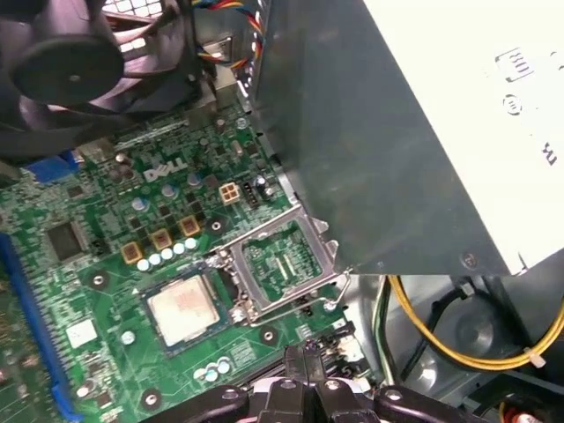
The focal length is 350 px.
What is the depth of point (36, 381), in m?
0.171
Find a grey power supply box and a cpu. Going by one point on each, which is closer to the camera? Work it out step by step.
Grey power supply box: pixel (423, 132), depth ≈ 9.8 cm
Cpu: pixel (181, 308), depth ≈ 20.4 cm
Compare the depths: 9.8 < 20.4
Answer: grey power supply box
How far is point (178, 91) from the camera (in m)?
0.166
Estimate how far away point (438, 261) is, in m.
0.118
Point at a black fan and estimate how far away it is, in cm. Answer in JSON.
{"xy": [80, 62], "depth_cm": 12.0}
